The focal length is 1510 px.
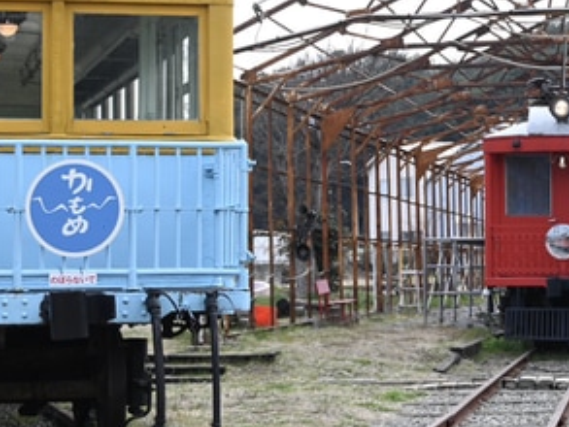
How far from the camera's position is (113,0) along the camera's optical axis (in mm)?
8794

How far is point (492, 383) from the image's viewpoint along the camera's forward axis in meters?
15.0

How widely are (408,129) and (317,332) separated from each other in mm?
9107

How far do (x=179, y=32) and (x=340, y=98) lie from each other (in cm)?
1857

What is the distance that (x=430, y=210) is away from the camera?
1622 inches

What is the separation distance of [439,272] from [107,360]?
934 inches

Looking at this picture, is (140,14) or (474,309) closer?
(140,14)

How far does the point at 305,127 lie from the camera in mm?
25744

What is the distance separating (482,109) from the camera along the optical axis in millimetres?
32890

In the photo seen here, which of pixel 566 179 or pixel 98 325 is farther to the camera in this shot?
pixel 566 179

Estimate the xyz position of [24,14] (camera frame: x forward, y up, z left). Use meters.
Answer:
(8.76, 1.14, 1.49)

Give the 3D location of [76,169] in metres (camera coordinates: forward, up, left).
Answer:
(8.66, 0.25, 1.17)

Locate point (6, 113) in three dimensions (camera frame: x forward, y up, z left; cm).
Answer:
(876, 57, 158)

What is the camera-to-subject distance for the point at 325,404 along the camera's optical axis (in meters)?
13.6

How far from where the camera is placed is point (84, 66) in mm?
8830

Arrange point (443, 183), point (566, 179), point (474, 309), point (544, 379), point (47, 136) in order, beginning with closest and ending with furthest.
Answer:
point (47, 136) < point (544, 379) < point (566, 179) < point (474, 309) < point (443, 183)

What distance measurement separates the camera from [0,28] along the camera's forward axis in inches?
344

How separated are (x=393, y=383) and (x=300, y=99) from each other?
10.3 m

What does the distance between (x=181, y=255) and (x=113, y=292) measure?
0.44m

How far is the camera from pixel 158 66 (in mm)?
8884

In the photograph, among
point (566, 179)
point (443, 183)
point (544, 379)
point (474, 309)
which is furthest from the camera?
point (443, 183)

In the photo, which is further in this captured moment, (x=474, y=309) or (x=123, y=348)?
(x=474, y=309)

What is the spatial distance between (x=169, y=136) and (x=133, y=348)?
4.49ft
